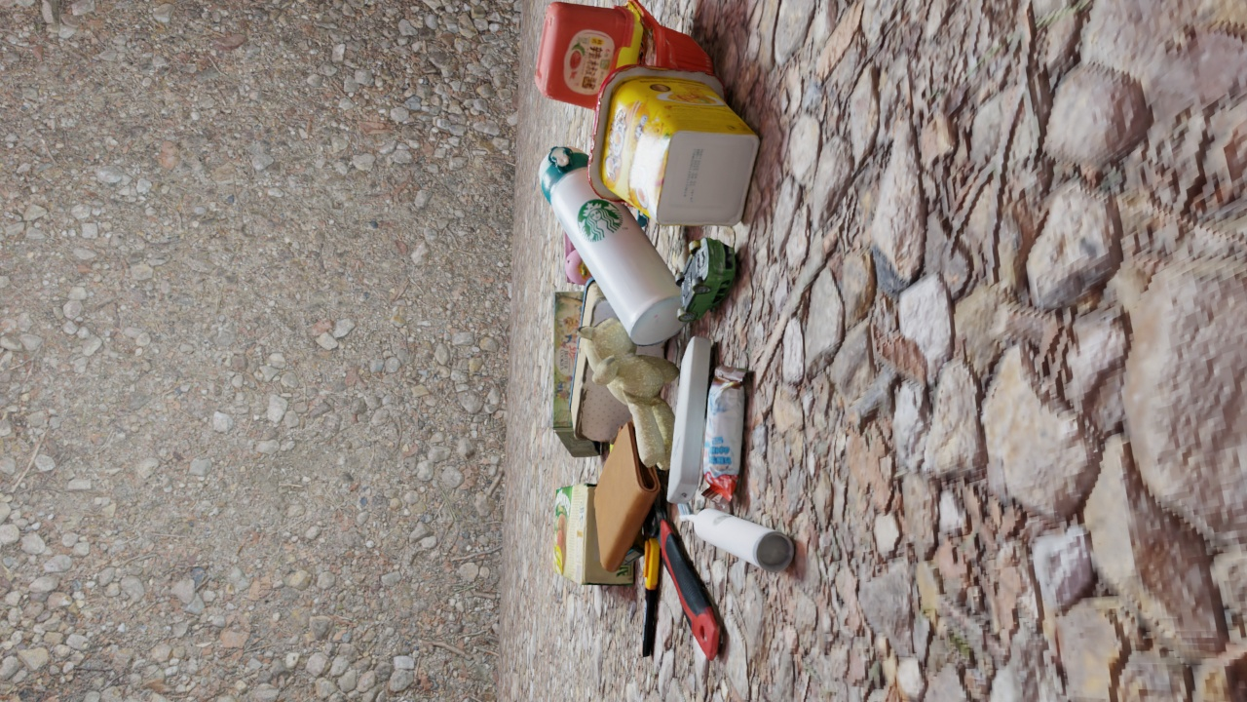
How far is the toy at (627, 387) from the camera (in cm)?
83.0
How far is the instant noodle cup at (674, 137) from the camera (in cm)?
72.0
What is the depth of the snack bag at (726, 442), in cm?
67.6
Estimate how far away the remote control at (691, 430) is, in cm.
74.2
